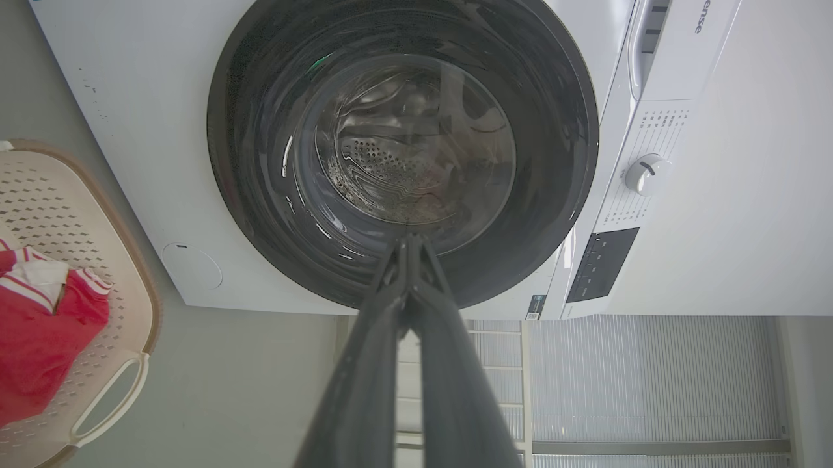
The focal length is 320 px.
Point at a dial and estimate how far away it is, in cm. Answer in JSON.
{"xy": [649, 173], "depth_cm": 43.2}
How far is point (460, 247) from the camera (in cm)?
52.1
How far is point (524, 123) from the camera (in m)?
0.393
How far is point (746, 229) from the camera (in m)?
0.535
